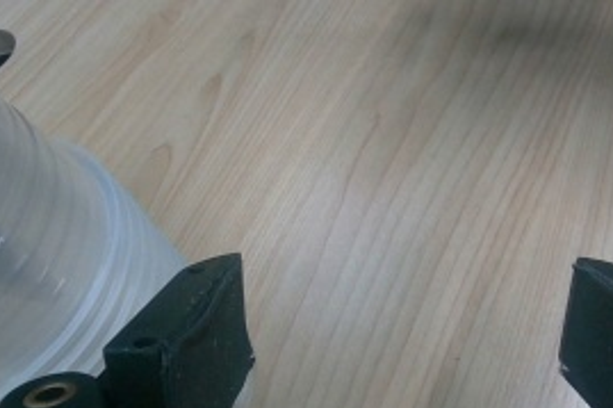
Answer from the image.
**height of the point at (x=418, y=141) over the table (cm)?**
0.0 centimeters

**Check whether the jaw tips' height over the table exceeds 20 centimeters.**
no

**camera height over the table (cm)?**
17.0 centimeters

